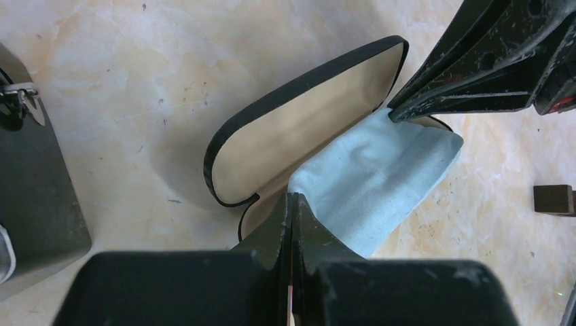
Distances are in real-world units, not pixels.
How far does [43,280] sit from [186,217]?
2.62 inches

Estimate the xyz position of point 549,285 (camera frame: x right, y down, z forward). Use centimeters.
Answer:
(28.4, 13.5, 32.1)

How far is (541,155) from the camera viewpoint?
1.135 ft

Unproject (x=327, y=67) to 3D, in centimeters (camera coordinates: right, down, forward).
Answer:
(1.9, -5.1, 15.6)

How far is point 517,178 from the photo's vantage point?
31.7cm

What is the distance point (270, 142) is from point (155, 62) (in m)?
0.080

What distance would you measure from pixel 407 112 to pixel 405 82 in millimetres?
72

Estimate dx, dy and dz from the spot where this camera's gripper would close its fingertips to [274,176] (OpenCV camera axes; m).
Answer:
(-0.012, -0.011, 0.038)

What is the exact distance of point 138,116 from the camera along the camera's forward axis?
0.516ft

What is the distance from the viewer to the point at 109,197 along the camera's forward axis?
0.483 feet

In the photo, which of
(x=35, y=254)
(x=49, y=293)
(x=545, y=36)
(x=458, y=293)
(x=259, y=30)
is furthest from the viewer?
(x=259, y=30)

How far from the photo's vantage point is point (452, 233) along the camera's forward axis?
259mm

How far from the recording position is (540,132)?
1.153 feet

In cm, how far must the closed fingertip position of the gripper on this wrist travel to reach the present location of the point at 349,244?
3.7

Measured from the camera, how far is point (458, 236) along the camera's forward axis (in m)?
0.263

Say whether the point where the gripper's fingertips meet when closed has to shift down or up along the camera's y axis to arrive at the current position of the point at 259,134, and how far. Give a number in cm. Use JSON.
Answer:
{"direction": "up", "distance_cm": 3.6}

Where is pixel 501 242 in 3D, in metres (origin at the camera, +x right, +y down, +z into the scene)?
(0.209, 0.080, 0.291)

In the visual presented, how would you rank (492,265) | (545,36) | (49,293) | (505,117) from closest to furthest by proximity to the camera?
(545,36), (49,293), (492,265), (505,117)

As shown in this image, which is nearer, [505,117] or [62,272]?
[62,272]

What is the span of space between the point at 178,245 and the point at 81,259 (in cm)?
4.4

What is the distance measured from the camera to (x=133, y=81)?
0.519 feet

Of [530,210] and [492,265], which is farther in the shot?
[530,210]

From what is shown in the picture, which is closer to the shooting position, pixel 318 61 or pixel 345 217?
pixel 345 217

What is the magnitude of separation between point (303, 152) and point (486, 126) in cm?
22.1

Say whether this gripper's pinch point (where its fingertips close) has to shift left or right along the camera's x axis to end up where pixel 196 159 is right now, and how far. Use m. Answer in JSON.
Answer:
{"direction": "left", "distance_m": 0.055}

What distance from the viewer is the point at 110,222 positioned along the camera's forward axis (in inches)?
5.74

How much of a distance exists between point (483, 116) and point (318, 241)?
0.298 metres
